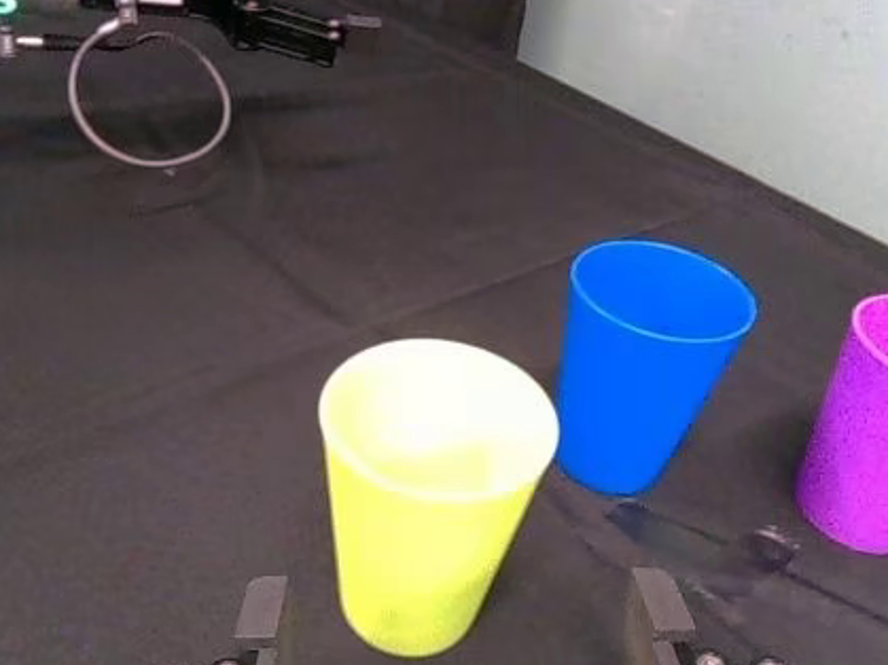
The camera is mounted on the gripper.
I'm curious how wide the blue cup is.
5.2cm.

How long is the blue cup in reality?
9.4cm.

